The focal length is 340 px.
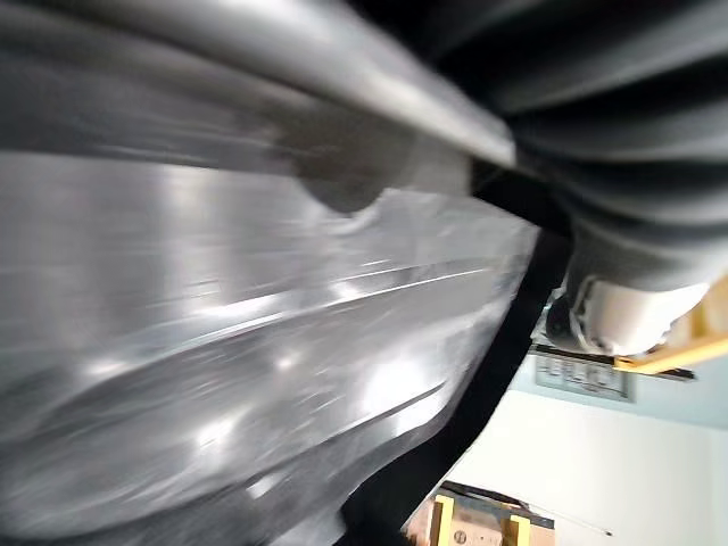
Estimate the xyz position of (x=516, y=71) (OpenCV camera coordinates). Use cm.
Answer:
(1.8, -2.8, 4.5)

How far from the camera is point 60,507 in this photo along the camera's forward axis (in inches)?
2.28

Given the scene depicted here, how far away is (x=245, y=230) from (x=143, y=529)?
0.247ft

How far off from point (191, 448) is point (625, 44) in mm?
104

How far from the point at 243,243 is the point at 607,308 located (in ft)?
0.306

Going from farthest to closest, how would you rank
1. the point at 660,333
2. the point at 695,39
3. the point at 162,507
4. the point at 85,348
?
the point at 660,333, the point at 162,507, the point at 85,348, the point at 695,39

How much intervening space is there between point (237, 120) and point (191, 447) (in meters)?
0.069

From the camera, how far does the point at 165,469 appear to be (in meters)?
0.073

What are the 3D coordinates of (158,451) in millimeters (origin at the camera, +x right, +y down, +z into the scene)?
(-46, 34, 72)

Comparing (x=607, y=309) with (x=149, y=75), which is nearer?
(x=149, y=75)

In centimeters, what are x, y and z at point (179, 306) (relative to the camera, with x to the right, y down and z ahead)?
(-3.7, 0.4, 6.4)

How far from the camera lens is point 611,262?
0.224 ft

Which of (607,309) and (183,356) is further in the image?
(607,309)

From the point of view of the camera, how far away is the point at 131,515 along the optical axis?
73mm

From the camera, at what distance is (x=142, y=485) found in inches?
2.79

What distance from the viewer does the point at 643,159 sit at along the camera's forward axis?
0.057 meters

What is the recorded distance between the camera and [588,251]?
7.1cm

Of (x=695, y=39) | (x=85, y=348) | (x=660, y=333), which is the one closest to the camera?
(x=695, y=39)

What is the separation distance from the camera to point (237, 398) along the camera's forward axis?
0.080m

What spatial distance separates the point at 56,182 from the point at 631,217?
93 millimetres

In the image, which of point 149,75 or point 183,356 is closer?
point 149,75

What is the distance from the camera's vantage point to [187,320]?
65mm

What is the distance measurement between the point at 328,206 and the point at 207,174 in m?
0.025
